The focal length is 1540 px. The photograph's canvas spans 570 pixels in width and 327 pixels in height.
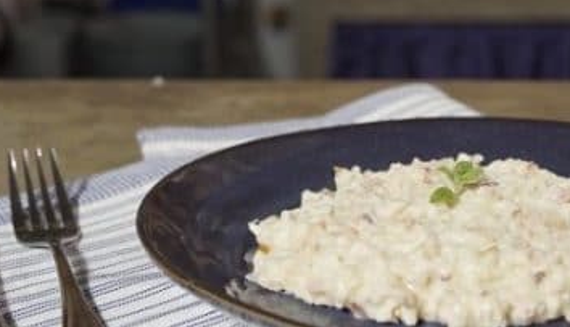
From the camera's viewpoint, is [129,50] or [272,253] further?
[129,50]

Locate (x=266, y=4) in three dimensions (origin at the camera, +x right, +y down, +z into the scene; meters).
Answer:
(-0.04, -0.31, 2.99)

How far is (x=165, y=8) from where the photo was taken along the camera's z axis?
2856 millimetres

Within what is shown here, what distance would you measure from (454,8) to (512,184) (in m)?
1.47

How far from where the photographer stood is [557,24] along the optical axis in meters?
2.24

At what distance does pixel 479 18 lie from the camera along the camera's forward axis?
7.39ft

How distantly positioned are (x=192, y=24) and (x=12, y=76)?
1.09ft

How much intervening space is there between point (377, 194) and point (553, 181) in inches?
3.7

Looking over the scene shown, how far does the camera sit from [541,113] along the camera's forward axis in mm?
1153

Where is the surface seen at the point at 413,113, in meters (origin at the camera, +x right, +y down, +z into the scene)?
(0.09, -0.04, 1.10)

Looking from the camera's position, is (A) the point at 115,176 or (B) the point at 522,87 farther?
(B) the point at 522,87

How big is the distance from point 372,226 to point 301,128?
0.33 m

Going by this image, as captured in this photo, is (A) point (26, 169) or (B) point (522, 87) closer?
(A) point (26, 169)

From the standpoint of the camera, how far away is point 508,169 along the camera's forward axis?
2.72 ft

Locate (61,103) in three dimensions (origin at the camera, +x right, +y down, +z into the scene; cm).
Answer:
(-17, -5, 121)

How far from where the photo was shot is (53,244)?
0.84 m

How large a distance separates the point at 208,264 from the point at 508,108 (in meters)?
0.45

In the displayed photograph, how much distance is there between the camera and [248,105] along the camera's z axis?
3.94ft

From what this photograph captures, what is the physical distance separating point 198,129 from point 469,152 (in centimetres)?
22

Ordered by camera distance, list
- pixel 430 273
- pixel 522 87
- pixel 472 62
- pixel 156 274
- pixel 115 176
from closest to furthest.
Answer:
pixel 430 273
pixel 156 274
pixel 115 176
pixel 522 87
pixel 472 62

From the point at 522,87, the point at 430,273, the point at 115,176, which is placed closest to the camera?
the point at 430,273

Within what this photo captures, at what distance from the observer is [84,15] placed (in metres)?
2.86

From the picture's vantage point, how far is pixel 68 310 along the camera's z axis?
0.75 metres
